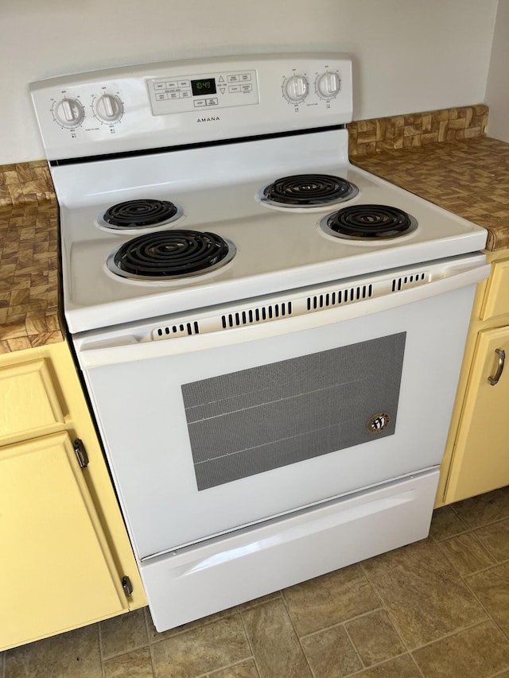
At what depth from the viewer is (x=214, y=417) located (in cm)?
103

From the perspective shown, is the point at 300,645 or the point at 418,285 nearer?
the point at 418,285

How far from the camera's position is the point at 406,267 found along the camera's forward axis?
1042 mm

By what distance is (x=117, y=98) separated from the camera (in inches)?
49.6

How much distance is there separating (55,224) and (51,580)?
2.55 feet

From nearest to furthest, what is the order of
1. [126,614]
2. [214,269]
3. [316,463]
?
[214,269] → [316,463] → [126,614]

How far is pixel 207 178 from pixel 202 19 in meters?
0.37

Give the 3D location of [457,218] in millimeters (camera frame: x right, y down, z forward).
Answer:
(415, -245, 1115)

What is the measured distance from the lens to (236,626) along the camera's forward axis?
4.48 ft

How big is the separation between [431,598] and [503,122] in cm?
136

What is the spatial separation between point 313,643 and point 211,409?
71 centimetres

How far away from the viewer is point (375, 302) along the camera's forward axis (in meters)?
0.99

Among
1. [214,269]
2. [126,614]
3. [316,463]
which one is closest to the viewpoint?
[214,269]

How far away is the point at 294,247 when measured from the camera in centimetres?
104

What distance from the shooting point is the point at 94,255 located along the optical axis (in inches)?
42.1

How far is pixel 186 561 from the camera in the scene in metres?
1.19

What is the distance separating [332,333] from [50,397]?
0.52 meters

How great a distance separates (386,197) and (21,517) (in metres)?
1.03

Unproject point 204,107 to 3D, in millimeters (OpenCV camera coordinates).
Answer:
(-120, -560, 1321)

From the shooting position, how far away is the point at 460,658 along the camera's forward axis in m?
1.27

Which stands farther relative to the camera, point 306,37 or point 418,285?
point 306,37

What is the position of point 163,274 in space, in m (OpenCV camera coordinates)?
(-0.16, -0.11, 0.96)
